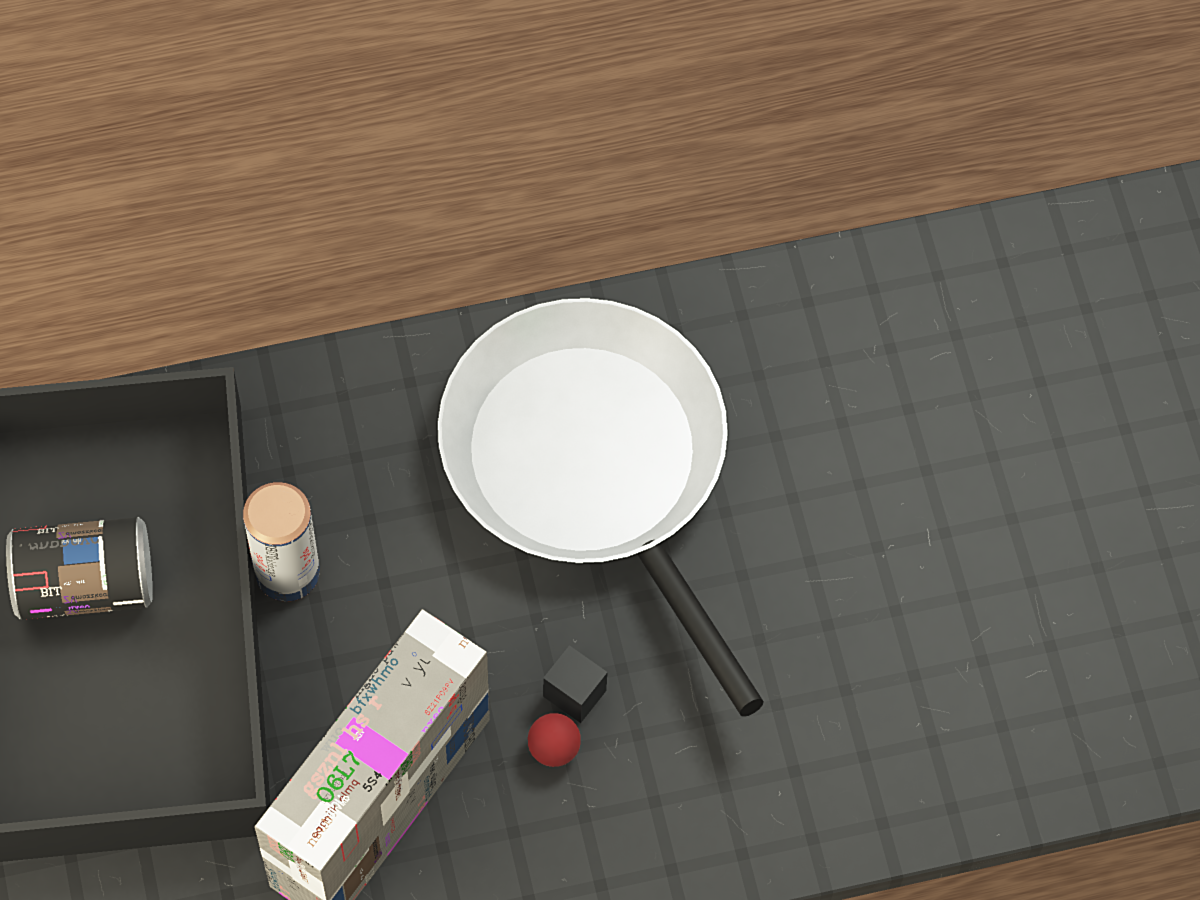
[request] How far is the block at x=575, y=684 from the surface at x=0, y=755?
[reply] Roughly 0.47 m.
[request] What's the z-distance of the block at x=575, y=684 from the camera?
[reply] Roughly 2.69 m.
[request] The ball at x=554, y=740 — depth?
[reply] Roughly 2.67 m.
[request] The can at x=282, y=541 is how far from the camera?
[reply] Roughly 2.64 m.
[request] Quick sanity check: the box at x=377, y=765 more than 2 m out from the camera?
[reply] Yes.
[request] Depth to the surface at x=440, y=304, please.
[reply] Roughly 3.67 m.
